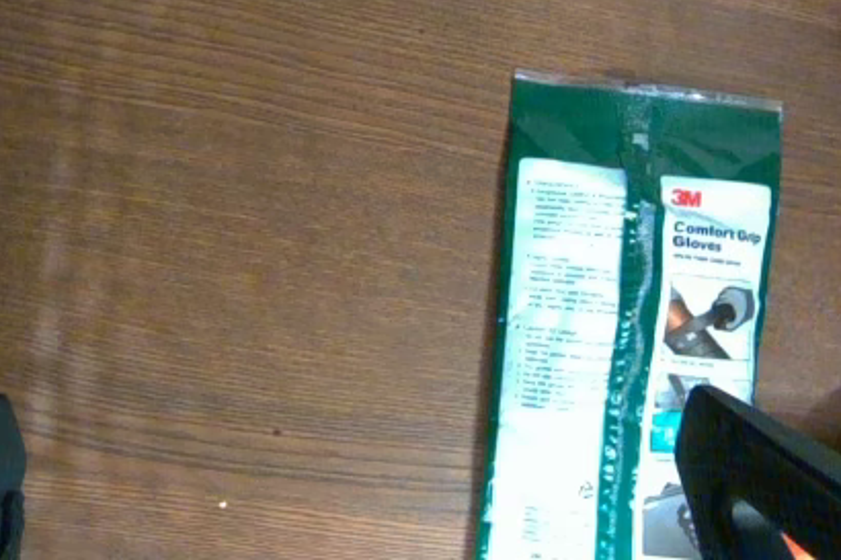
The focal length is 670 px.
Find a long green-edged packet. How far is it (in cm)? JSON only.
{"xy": [643, 161], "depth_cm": 32.6}
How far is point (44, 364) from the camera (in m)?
0.305
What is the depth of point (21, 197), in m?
0.307
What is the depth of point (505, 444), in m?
0.316
